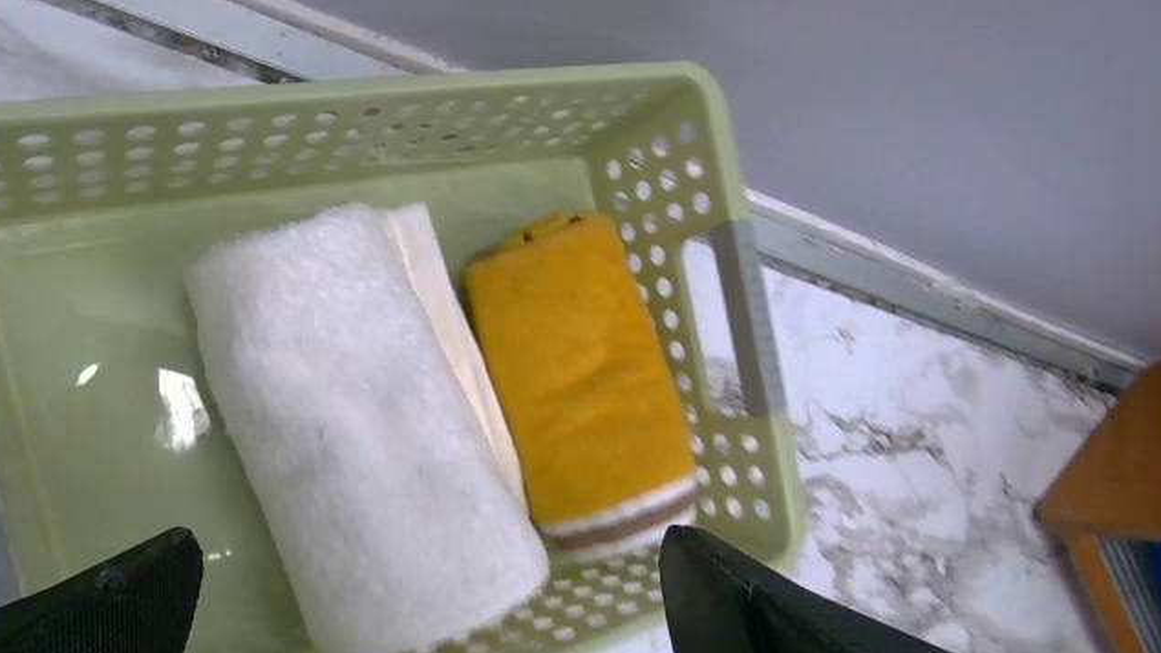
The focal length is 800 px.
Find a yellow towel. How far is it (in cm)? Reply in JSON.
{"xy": [580, 388], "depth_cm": 32.3}
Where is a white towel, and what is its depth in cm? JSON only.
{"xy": [353, 474], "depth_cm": 27.3}
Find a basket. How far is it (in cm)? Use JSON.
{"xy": [234, 125], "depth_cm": 25.2}
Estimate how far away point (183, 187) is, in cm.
29.1
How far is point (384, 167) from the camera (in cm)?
32.5
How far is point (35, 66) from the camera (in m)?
0.290
